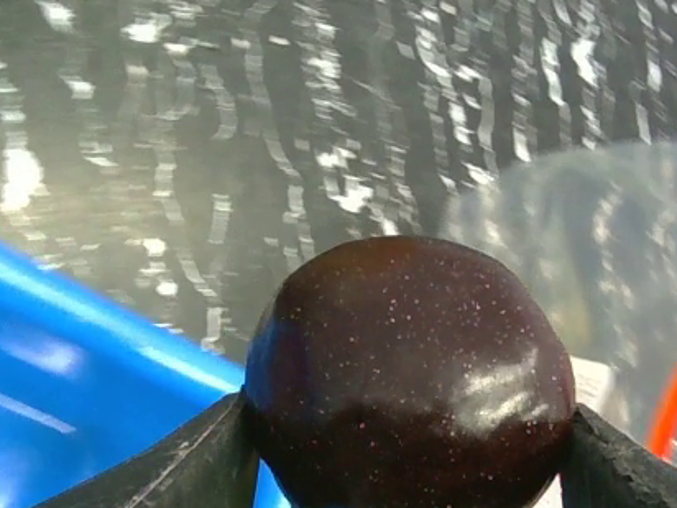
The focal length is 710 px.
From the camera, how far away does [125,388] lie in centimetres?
26.5

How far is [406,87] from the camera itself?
1.616ft

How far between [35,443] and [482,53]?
40.2cm

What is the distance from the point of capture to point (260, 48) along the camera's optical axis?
16.69 inches

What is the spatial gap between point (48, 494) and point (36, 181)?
0.143 metres

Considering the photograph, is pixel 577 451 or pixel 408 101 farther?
pixel 408 101

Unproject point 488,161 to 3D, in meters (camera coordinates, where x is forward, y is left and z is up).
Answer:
(0.538, -0.115, 0.069)

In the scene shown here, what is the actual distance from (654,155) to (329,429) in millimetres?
672

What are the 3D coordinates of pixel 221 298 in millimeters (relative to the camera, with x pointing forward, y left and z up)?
(395, 63, -25)

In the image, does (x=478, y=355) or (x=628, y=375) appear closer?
(x=478, y=355)

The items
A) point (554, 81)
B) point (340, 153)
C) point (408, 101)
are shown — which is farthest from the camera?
point (554, 81)

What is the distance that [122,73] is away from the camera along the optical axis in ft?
1.229

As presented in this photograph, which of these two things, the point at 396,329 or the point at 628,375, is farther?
the point at 628,375

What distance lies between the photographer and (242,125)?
16.28 inches

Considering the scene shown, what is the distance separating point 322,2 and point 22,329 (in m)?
0.297

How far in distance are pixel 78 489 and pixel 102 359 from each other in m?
0.152

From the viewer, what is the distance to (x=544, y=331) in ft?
0.414

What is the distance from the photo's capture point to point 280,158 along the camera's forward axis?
426mm

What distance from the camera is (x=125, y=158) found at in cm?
37.2

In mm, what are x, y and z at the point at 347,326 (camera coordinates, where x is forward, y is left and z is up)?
(119, -2, -12)

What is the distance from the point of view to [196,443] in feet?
0.360

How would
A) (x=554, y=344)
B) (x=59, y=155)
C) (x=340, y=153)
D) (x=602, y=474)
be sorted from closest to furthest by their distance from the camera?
(x=602, y=474) → (x=554, y=344) → (x=59, y=155) → (x=340, y=153)
